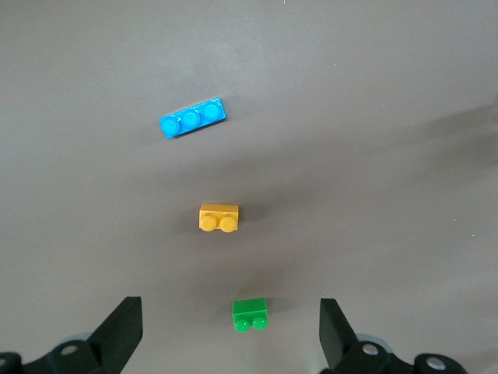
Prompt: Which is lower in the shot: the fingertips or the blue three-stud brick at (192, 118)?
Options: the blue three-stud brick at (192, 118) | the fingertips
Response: the fingertips

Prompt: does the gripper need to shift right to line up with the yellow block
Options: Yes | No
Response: No

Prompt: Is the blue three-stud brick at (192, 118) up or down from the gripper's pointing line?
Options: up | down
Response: up

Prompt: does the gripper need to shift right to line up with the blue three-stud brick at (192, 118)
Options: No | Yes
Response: No

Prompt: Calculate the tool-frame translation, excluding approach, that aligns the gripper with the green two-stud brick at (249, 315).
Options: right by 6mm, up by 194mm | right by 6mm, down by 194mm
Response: right by 6mm, down by 194mm

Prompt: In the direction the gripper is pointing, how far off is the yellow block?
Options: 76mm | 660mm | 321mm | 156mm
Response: 321mm

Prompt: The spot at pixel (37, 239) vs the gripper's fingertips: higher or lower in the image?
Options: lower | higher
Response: higher

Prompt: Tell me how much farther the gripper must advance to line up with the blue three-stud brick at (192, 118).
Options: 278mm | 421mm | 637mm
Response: 278mm

